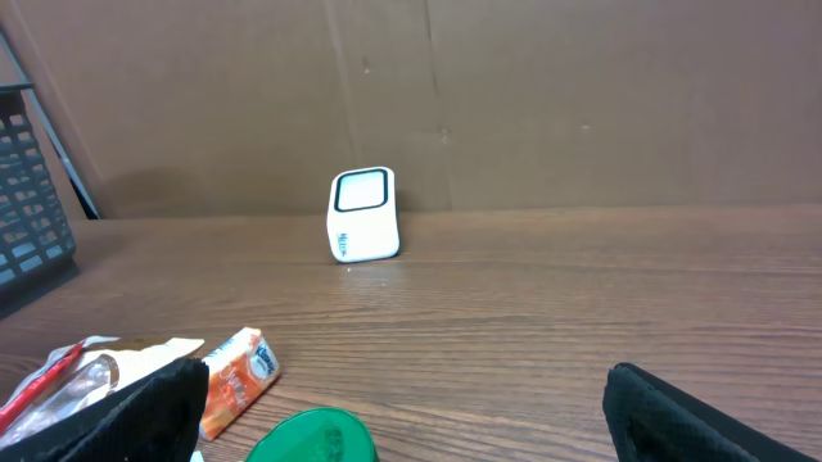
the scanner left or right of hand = left
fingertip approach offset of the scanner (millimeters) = 414
